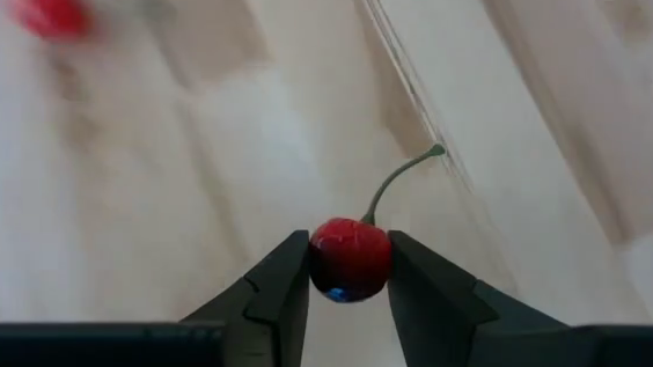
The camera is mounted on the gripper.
### What's the distance to the spot at column 558, row 16 from the camera position? (Unit: m)
The depth is 0.134 metres.

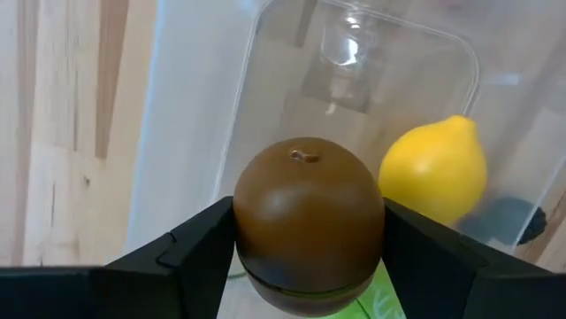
### What's the distance to the spot at column 529, row 107 from the camera position? (Unit: m)
The depth is 0.150 metres.

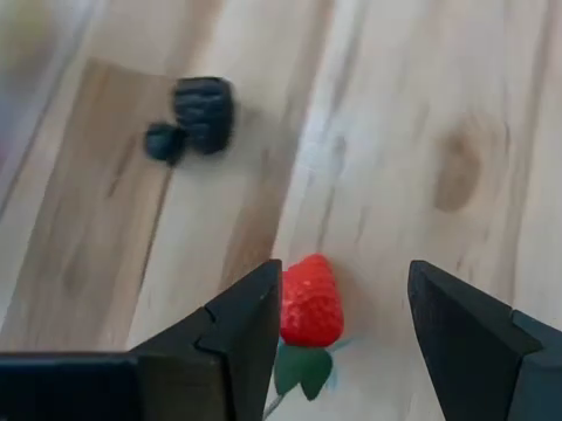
### What's the distance to the spot at column 498, row 325 from the camera position? (Unit: m)
The depth is 0.065 metres.

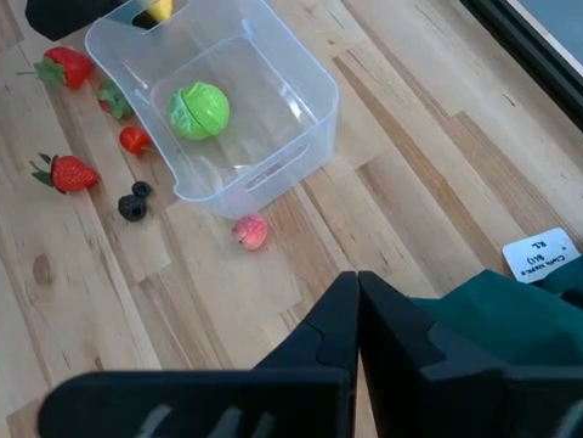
### What's the distance to the spot at column 441, row 353 from the camera position? (Unit: m)
The depth is 0.061 metres.

